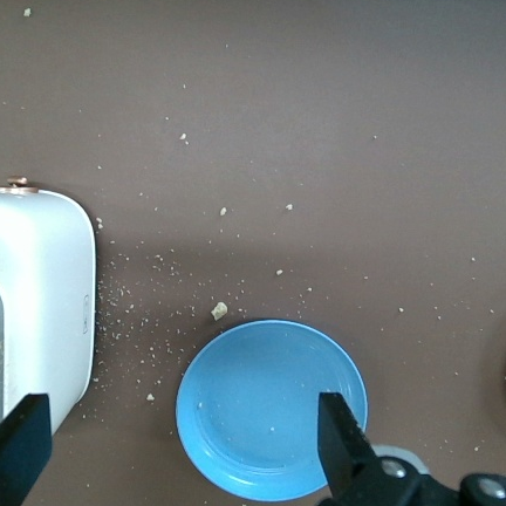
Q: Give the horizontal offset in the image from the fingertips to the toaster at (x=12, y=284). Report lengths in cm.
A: Around 13.1 cm to the left.
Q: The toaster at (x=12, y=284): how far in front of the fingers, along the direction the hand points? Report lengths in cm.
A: Something like 15.2 cm.
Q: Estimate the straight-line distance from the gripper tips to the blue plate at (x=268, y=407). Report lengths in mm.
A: About 351 mm from the blue plate at (x=268, y=407).
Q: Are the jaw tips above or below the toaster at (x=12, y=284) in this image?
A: The jaw tips appear below the toaster at (x=12, y=284) in the image.
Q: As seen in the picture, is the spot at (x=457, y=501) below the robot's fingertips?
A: Yes.
